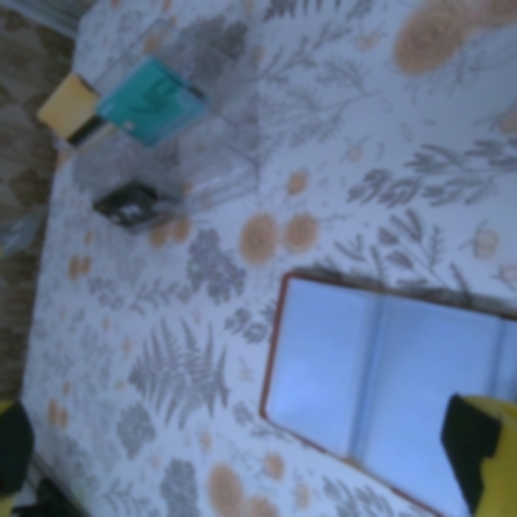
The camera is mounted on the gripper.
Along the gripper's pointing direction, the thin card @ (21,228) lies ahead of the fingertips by 26 cm.
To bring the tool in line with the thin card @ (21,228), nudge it left.
